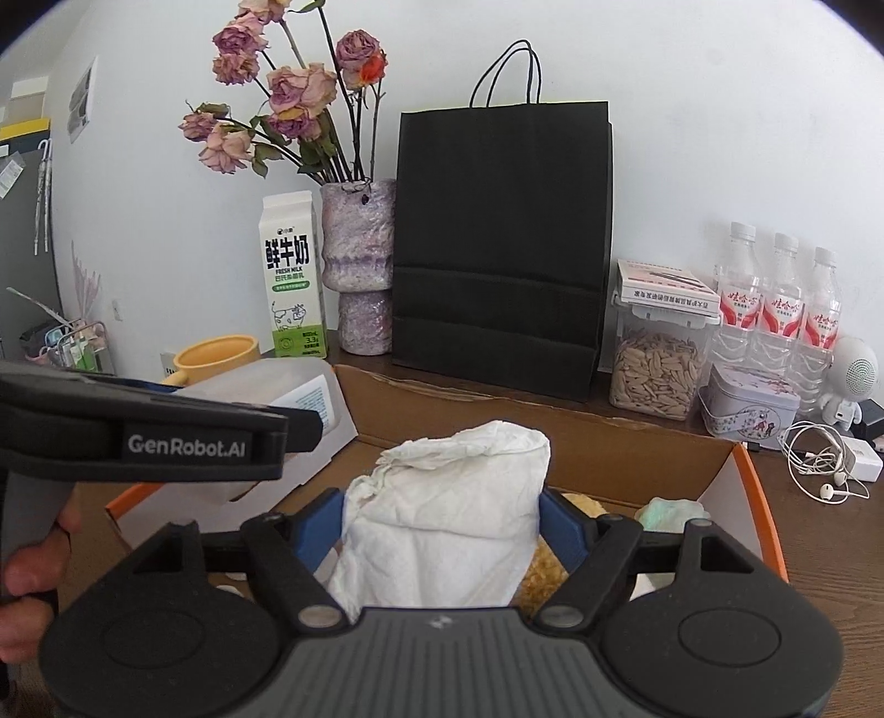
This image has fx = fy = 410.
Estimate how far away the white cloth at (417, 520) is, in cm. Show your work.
Real size ≈ 6.3 cm
Edges: (342, 528), (537, 509)
Apparent size = sqrt((537 - 342)^2 + (528 - 509)^2) = 196 px
Depth = focal length * real size / apparent size = 410 * 6.3 / 196 = 13.2 cm
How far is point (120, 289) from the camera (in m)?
1.111
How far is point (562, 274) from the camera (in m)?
0.402
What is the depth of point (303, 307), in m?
0.521
